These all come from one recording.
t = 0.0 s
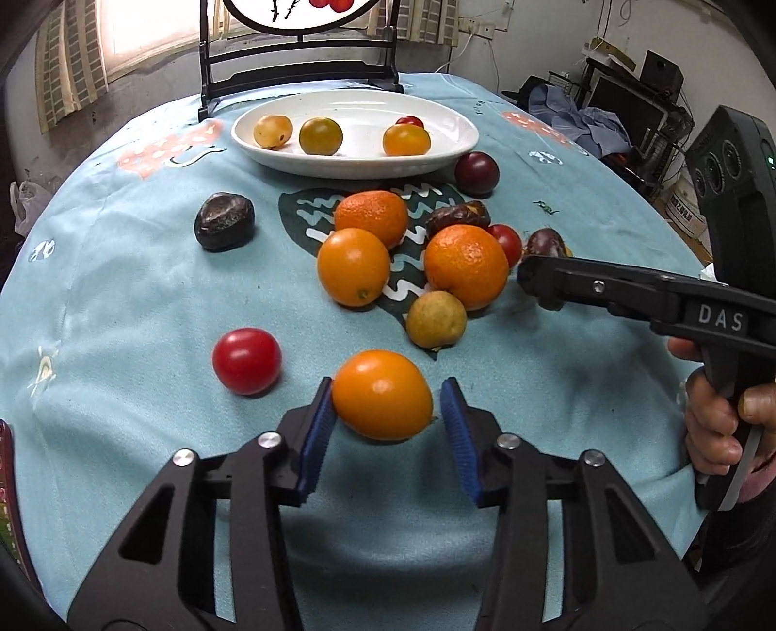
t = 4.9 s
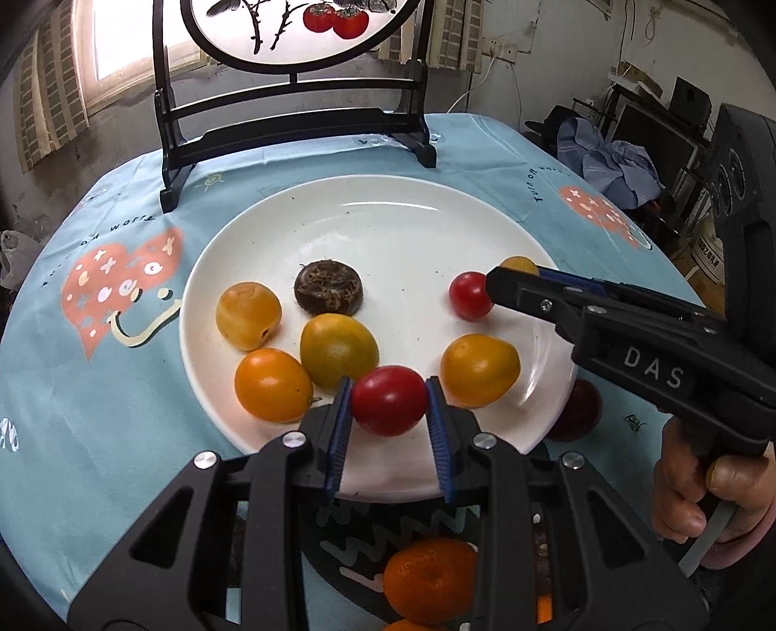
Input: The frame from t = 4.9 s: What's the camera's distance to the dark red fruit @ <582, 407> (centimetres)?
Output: 13.2
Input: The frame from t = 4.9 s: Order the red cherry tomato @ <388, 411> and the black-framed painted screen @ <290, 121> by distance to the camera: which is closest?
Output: red cherry tomato
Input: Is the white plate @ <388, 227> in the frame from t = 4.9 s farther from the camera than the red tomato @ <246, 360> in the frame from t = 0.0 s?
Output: yes
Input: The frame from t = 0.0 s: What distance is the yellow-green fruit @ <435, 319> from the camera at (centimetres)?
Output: 13.2
